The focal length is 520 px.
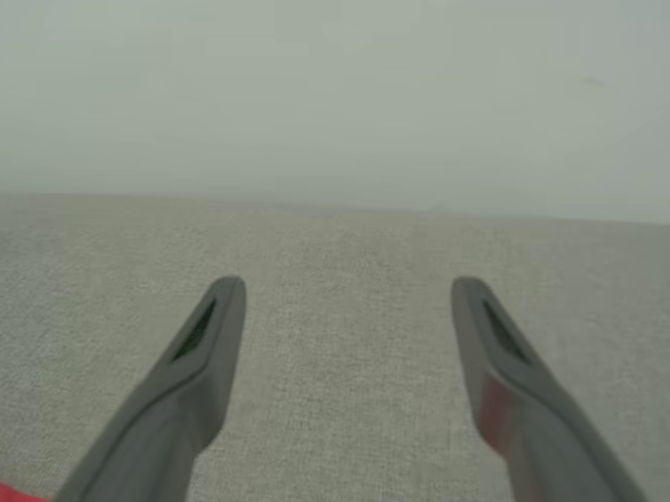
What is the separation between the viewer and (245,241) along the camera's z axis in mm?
419

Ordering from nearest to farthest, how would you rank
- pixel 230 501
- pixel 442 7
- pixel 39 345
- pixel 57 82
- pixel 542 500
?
pixel 542 500
pixel 230 501
pixel 39 345
pixel 442 7
pixel 57 82

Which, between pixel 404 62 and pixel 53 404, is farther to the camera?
pixel 404 62

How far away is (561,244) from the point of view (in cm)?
40.5

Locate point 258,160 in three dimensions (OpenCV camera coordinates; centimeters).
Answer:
(-9.4, -11.0, 64.4)

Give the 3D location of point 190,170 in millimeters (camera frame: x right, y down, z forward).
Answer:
(-184, -102, 669)

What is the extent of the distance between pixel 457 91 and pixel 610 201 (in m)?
0.219

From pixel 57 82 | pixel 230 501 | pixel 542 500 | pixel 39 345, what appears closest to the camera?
pixel 542 500

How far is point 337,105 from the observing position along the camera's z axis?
0.590 meters

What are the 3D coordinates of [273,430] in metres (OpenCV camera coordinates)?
(-0.032, 0.092, 0.266)

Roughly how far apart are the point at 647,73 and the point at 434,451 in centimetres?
46.3

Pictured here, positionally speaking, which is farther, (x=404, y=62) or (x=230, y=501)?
(x=404, y=62)

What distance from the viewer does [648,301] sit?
0.344 meters

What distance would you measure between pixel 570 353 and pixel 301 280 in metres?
0.180

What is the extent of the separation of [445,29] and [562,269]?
286 mm

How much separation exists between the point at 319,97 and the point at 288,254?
0.258m

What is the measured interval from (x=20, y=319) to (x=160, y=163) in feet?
1.192

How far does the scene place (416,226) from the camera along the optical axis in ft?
1.423

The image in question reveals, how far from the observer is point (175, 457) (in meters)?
0.074

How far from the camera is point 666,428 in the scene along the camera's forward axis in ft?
0.855

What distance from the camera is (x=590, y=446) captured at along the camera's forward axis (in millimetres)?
69

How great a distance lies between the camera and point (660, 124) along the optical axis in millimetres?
540
